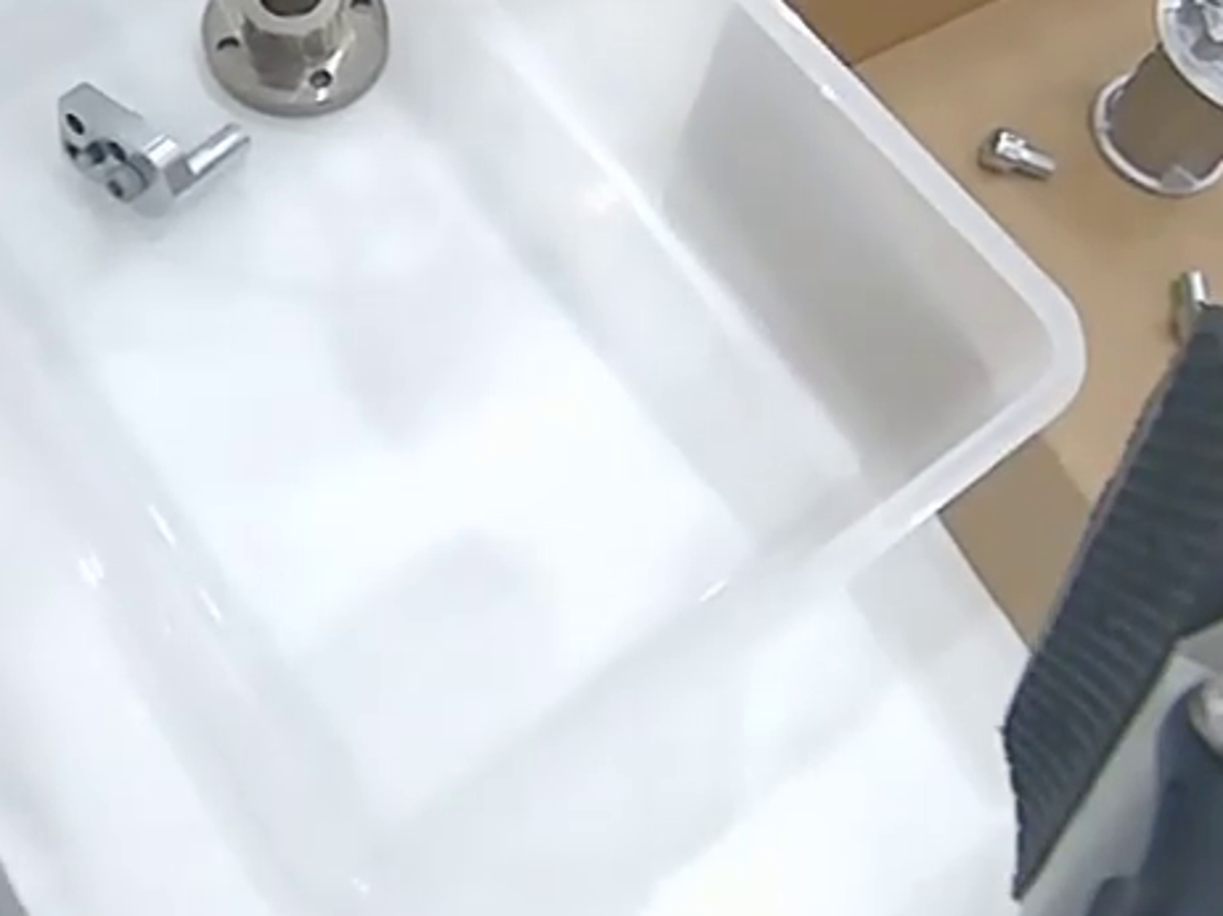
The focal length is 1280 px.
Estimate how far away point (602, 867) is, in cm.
31.0
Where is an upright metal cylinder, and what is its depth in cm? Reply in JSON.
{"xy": [1221, 75], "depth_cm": 35.0}
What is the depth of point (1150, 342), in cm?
37.3
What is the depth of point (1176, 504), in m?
0.090
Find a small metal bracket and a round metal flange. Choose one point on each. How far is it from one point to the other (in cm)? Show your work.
Small metal bracket: at (146, 149), depth ≈ 34.7 cm
Round metal flange: at (289, 27), depth ≈ 36.7 cm
Gap in the image plane ≈ 5.0 cm
Depth gap = 36.7 − 34.7 = 2.0 cm
Total distance = √(gap in the image plane² + depth gap²) = √(5.0² + 2.0²) = 5.4 cm
